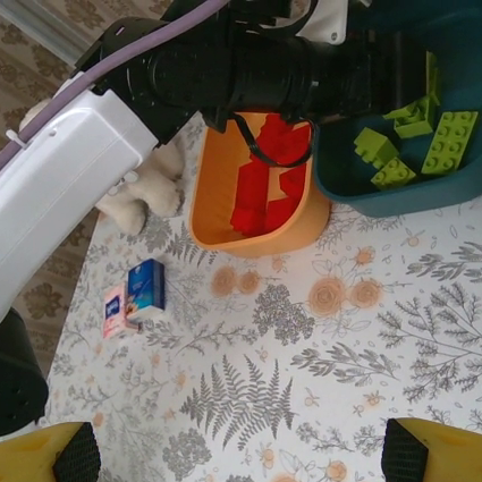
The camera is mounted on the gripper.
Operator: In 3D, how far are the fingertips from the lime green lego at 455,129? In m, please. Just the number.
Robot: 0.398
